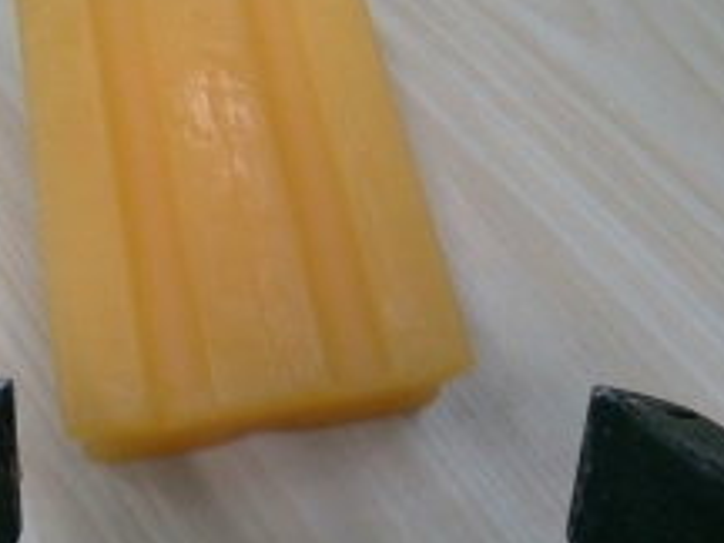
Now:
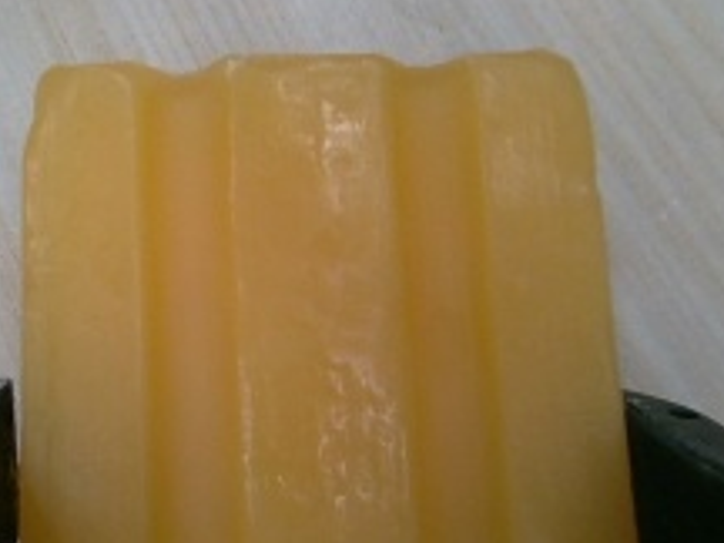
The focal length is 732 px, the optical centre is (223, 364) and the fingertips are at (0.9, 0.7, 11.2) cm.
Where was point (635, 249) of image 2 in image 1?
[414, 61]
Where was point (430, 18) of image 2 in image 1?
out of view
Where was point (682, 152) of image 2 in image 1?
out of view
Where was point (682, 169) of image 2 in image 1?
[438, 11]
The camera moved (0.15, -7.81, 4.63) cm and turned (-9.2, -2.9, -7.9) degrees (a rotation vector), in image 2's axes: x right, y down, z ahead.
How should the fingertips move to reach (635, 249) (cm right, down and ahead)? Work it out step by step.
Match in image 1: (414, 61)
Lens distortion: small
With the camera's turn undone = (414, 61) rotated by (9.2, 2.9, 7.9) degrees = (525, -58)
Disparity in y = -58 - 249 = -307 px
Pixels from centre = -58 - 364 = -422 px
Depth = (focal length × move down - pixels from centre × move ahead) / disparity = (732 × (-7.81) - (-422) × 4.63) / (-307) = (-5716.92 - (-1953.86)) / (-307) = -3763.06 / (-307) = 12.3 cm
Right of the camera = (x - centre x) × depth / focal length = (635 - 223) × 12.3 / 732 = 6.9 cm
Down from the camera = (y - centre y) × depth / focal length = (249 - 364) × 12.3 / 732 = -1.9 cm
From the fingertips = (right, down, depth) - fingertips = (6.9, -1.9, 12.3) - (0.9, 0.7, 11.2) = (6.0, -2.6, 1.1) cm
If I closed now, would that point be between the fingertips? no
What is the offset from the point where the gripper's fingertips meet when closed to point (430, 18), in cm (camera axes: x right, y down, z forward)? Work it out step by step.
Match in image 1: out of view, so can't triangulate
Estimated depth ≈ 12.4 cm
Right of the camera = (x - centre x) × depth / focal length = (430 - 223) × 12.4 / 732 = 3.5 cm
Down from the camera = (y - centre y) × depth / focal length = (18 - 364) × 12.4 / 732 = -5.9 cm
From the fingertips = (right, down, depth) - fingertips = (3.5, -5.9, 12.4) - (0.9, 0.7, 11.2) = (2.6, -6.6, 1.2) cm
If I closed now, would that point be between the fingertips? no
